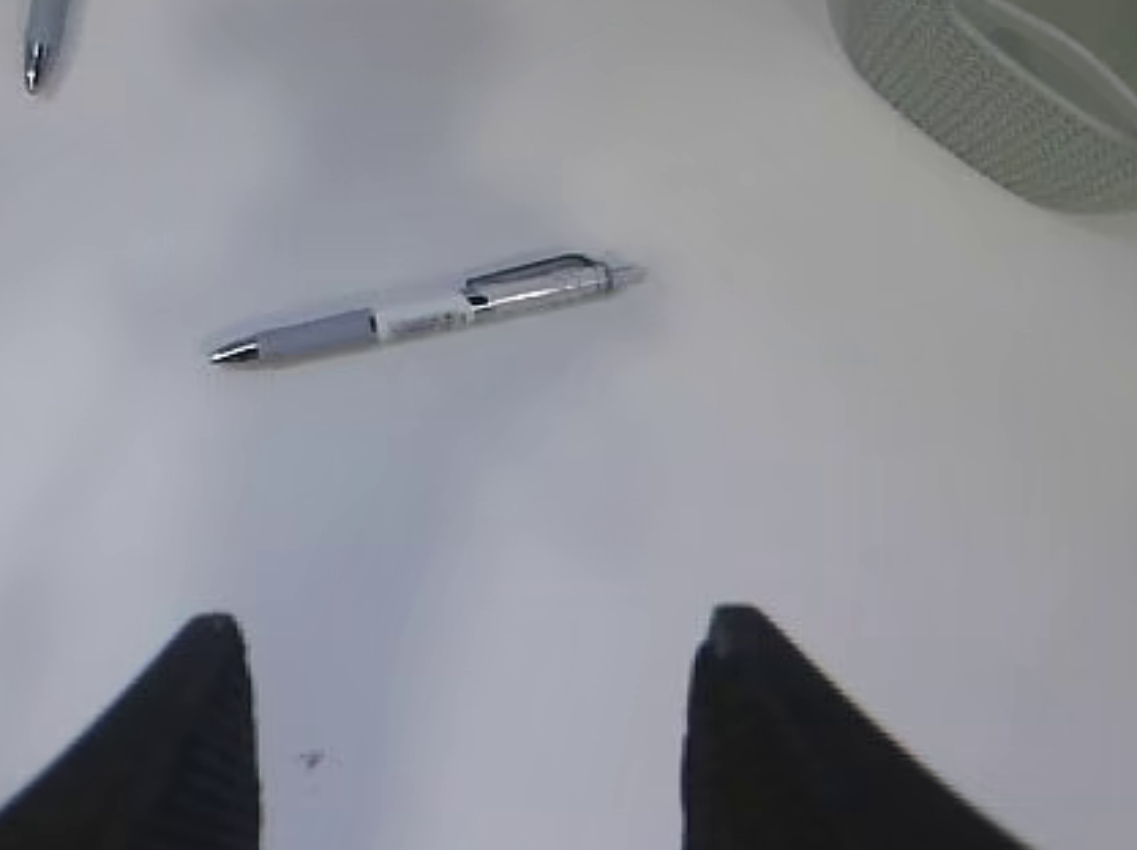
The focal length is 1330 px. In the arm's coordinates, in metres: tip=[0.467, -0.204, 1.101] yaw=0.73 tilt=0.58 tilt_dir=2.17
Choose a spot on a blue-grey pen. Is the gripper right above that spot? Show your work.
Blue-grey pen: pixel (423, 311)
Spot straight below the gripper: (366, 594)
Error right in the image ≈ 0.019 m
Error up in the image ≈ 0.093 m
Image right, in the arm's axes = (cos(yaw), sin(yaw)) = (cos(0.73), sin(0.73)) = (0.745, 0.667)
Image up, in the arm's axes = (-sin(yaw), cos(yaw)) = (-0.667, 0.745)
Move = error right × image right + error up × image up = 0.019 × (0.745, 0.667) + 0.093 × (-0.667, 0.745) = (-0.048, 0.082) m
Target = tip + move = (0.467, -0.204) + (-0.048, 0.082) = (0.419, -0.122) m
Length of the move = √((-0.048)² + 0.082²) = 0.095 m
Lined up (within 0.02 m)? 0.095 ≥ 0.02, so no
